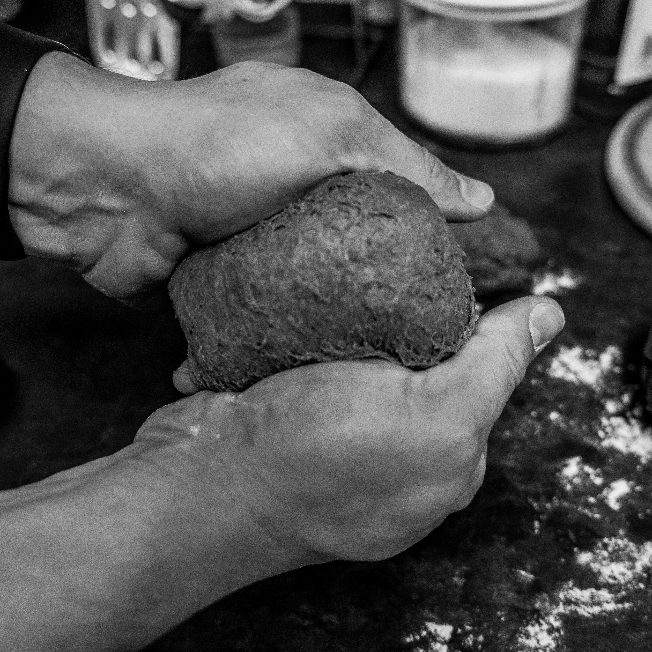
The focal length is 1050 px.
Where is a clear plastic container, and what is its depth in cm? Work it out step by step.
Position in the image: (259, 40)
Edges: (214, 44), (300, 36)
Size in the image = sqrt((300 - 214)^2 + (44 - 36)^2) = 86 px
Physical size ≈ 7.5 cm
Distance from the camera = focal length * physical size / size in the image = 1050 * 7.5 / 86 = 91.6 cm
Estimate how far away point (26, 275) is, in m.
0.74
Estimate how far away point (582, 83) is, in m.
0.88
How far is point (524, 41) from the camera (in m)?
0.79
